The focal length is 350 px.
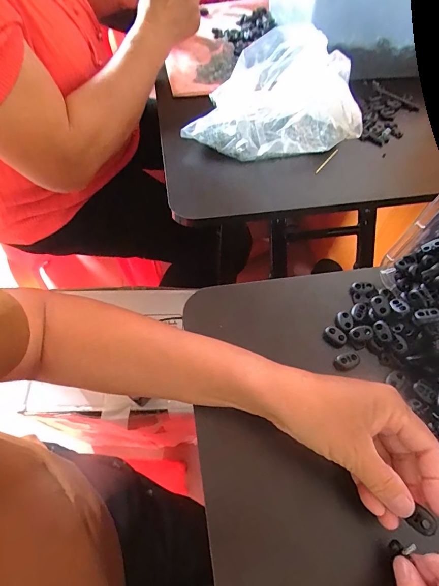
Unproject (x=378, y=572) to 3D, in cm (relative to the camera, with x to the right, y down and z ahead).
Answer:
(11.5, 20.2, 25.7)

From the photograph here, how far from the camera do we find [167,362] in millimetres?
273

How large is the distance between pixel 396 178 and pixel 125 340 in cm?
40.7

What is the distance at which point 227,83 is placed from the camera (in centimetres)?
47.9

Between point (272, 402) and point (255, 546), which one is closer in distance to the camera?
point (272, 402)

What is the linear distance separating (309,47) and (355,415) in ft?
1.46

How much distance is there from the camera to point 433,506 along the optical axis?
0.772 feet

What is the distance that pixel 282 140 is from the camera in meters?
0.45

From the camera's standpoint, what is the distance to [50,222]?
24.65 inches

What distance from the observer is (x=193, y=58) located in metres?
0.59

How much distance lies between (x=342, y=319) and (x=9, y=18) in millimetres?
479

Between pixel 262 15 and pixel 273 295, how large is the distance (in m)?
0.57

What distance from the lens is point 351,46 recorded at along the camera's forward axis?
0.51 m

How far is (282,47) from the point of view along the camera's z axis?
1.559 feet

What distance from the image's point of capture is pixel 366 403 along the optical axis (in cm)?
24.5

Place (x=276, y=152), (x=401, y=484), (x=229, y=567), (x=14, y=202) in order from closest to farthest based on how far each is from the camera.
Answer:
(x=401, y=484), (x=229, y=567), (x=276, y=152), (x=14, y=202)

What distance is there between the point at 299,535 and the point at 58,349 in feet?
0.80

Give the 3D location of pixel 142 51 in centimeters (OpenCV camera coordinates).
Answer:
(-10.8, -33.9, 49.7)

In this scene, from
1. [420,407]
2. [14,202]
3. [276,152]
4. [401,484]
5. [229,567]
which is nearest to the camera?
[401,484]

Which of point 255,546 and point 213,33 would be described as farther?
point 213,33

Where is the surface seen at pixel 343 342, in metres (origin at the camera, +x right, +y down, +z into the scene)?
(0.118, 0.047, 0.335)

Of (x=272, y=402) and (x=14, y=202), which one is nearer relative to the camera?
(x=272, y=402)

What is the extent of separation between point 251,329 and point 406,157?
0.35m
